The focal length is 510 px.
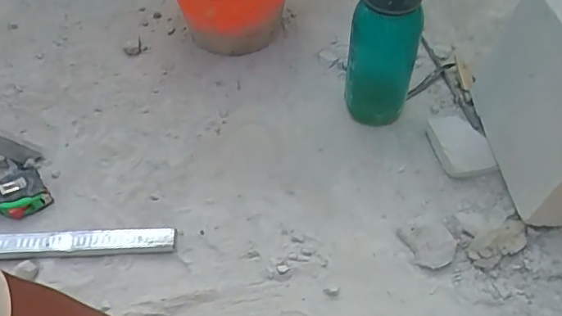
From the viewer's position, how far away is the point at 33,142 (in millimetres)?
776

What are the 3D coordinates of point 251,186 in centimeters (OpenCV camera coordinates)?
(-4.1, 4.0, 71.1)

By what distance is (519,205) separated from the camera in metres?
0.649

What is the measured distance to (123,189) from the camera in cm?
71.8

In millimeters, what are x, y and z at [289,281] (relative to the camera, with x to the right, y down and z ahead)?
(11, 153, 626)

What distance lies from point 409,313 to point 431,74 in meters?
0.436

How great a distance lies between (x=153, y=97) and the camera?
83.9cm

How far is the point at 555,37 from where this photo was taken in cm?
59.6

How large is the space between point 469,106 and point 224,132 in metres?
0.393

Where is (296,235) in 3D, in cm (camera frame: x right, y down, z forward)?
(2.1, 10.2, 66.6)

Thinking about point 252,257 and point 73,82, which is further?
point 73,82

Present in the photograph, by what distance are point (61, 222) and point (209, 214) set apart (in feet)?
0.683

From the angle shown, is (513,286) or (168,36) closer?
(513,286)

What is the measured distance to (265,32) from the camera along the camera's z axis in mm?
936

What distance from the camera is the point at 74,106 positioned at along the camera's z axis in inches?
32.20

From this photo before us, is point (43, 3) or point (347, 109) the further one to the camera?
point (43, 3)

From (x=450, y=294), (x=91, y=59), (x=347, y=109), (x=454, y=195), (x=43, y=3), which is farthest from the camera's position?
(x=43, y=3)

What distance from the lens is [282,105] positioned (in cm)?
81.8

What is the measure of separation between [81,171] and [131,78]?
199 mm

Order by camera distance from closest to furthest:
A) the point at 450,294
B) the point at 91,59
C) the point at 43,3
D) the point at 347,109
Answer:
the point at 450,294 → the point at 347,109 → the point at 91,59 → the point at 43,3

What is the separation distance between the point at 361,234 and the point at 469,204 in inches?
6.22

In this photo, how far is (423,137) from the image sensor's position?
76.8 cm
